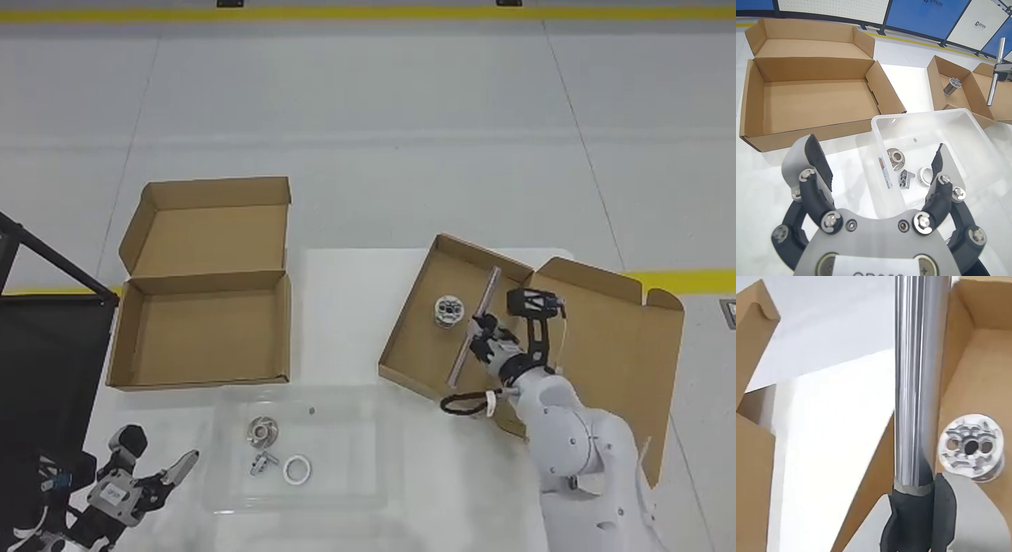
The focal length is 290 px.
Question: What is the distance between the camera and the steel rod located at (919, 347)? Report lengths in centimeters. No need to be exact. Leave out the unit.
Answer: 9

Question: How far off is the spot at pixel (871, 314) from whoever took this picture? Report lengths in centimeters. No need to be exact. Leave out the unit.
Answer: 137

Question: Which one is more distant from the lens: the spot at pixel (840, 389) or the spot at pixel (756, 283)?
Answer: spot at pixel (756, 283)

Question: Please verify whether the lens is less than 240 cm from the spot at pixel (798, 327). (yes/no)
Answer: Yes.

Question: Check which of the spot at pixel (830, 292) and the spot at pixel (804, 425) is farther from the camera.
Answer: spot at pixel (830, 292)

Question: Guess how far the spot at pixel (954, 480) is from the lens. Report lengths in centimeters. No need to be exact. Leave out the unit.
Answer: 10

